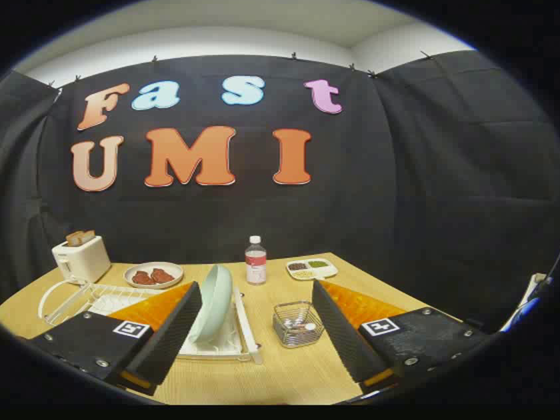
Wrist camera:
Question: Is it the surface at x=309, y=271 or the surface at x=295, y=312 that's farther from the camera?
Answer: surface at x=309, y=271

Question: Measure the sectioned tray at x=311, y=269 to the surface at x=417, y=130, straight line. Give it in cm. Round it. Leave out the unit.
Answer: 80

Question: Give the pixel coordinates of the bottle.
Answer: x=255, y=261

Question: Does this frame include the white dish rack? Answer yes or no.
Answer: yes

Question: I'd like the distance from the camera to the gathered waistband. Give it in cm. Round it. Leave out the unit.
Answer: not visible

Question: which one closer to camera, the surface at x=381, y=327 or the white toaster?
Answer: surface at x=381, y=327

